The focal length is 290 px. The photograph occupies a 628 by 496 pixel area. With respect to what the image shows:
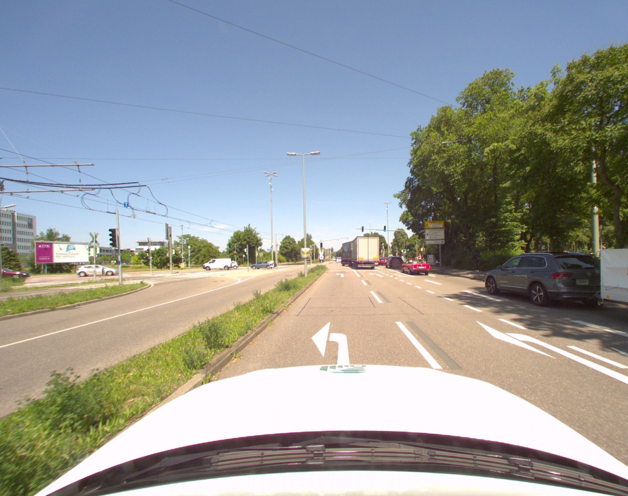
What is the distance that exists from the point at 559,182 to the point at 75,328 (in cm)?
2112

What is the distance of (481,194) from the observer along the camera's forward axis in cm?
2449

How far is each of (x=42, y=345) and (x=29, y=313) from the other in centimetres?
587

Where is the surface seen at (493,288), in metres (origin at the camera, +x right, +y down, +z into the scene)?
(7.14, 1.58, 10.68)

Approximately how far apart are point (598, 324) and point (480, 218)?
2119 centimetres

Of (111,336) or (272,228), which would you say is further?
(272,228)

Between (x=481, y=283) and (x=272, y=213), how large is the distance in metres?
33.5

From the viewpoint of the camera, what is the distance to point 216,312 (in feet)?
28.4

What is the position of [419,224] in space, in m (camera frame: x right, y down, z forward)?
(15.30, -3.32, 40.05)

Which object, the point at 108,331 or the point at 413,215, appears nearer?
the point at 108,331

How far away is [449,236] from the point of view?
3584 cm

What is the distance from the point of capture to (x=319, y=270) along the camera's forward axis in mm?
26326

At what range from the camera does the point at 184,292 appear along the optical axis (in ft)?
49.4

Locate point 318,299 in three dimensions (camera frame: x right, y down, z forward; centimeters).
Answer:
(21, 187, 1056)

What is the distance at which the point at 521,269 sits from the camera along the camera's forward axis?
9.03 meters

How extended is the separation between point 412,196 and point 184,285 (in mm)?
23463

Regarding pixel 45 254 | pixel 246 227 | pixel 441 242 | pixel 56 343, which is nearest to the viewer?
pixel 56 343

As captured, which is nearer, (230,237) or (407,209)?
(407,209)

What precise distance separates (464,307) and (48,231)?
10944 cm

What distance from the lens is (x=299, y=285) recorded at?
1319 centimetres

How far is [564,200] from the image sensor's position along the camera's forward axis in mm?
15218

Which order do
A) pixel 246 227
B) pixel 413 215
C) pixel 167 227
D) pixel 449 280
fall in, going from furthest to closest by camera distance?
pixel 246 227 > pixel 167 227 > pixel 413 215 > pixel 449 280

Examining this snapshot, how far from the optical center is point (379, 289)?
42.4 feet
